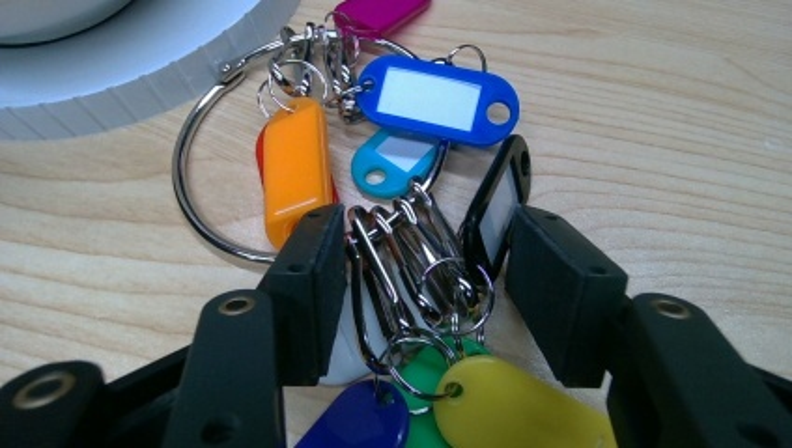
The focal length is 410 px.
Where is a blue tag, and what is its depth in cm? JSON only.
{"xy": [443, 101], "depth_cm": 11.7}
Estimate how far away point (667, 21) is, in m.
0.150
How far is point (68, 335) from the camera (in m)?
0.106
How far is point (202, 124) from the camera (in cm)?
13.5
